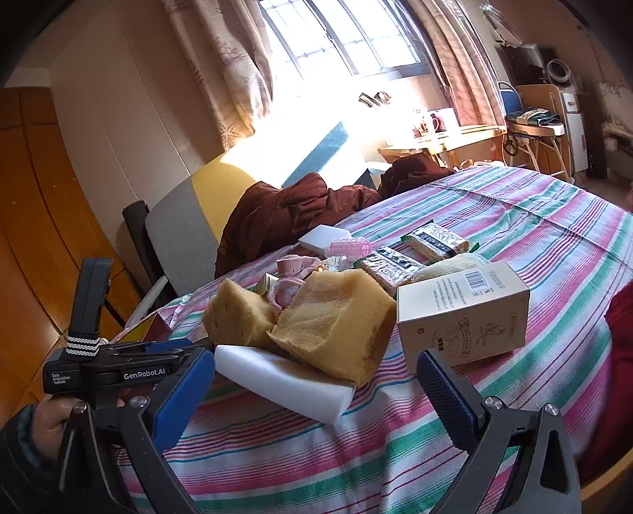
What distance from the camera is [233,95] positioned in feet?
2.923

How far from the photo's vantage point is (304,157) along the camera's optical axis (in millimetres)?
966

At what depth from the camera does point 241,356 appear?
161 mm

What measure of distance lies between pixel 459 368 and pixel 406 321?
0.066 m

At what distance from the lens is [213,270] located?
110.6cm

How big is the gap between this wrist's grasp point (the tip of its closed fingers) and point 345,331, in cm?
2.1

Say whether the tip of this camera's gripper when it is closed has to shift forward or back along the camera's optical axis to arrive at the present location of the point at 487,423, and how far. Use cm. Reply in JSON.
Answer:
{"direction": "back", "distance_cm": 7.6}

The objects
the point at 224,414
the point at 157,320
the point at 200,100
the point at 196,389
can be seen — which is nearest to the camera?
the point at 196,389

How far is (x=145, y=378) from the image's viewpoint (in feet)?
0.437

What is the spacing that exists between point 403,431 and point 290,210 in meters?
0.446

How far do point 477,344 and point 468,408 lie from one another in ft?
0.320

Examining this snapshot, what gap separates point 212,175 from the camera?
994 millimetres

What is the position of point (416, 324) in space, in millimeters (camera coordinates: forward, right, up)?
(147, 66, -30)

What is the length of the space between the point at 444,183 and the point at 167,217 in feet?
3.930

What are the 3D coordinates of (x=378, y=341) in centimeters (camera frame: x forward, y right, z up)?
(16.1, 4.4, -4.4)

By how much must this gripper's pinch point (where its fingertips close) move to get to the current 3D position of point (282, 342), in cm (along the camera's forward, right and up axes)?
(3.8, -2.4, -0.9)

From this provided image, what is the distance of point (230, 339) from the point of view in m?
0.210

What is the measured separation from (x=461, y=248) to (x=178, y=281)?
1.247 m

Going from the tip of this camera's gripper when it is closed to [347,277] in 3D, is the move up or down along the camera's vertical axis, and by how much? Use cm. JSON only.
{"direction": "up", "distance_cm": 3.7}

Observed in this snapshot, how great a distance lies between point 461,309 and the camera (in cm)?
13.4

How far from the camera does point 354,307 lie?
0.147 m

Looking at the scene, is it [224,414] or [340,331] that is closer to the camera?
[340,331]

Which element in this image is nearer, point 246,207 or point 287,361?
point 287,361

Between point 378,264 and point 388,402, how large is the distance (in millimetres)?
185

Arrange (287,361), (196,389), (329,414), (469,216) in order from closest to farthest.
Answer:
(196,389), (329,414), (287,361), (469,216)

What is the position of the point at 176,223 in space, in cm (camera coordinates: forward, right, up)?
(104.6, -68.8, 27.1)

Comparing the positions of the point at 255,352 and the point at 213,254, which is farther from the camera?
the point at 213,254
